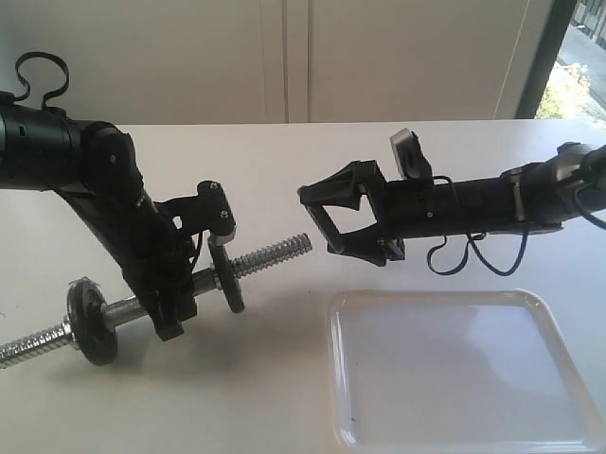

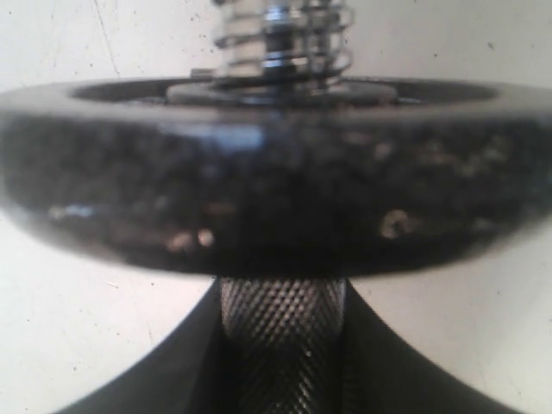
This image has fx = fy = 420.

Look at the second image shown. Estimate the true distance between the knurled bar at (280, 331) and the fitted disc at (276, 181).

They're about 2.8 cm apart.

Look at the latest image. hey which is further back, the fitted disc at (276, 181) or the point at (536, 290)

Farther: the point at (536, 290)

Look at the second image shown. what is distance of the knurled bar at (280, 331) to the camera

Depth: 7.3 cm.

